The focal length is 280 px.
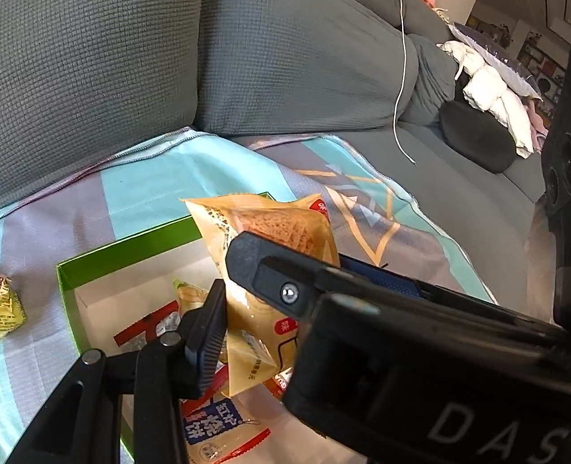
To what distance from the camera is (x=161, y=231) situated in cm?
20.0

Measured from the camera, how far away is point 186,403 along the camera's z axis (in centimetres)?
16.5

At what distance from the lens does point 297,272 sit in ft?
0.241

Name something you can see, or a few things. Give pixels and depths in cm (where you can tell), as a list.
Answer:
- orange cracker packet (280,223): 11.2 cm
- white cable (404,60)
- dark cushion (477,141): 82.6 cm
- green-rimmed white box (111,257): 18.0 cm

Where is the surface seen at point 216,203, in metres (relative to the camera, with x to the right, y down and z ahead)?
(-0.028, -0.011, 0.109)

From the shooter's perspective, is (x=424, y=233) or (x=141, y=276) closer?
(x=141, y=276)

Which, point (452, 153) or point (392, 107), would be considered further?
point (452, 153)

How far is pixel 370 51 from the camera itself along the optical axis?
0.487m

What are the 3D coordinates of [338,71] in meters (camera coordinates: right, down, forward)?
(0.106, -0.312, 0.464)

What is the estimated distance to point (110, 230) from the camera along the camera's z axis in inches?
10.17

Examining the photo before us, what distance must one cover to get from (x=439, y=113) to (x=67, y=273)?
1144 mm

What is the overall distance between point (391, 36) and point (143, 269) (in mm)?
750

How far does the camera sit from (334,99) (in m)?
0.509

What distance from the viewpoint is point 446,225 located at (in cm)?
45.6

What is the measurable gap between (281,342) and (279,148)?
0.399 m

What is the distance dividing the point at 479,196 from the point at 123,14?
878mm

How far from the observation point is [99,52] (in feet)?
0.701

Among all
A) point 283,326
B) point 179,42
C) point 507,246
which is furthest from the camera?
point 507,246
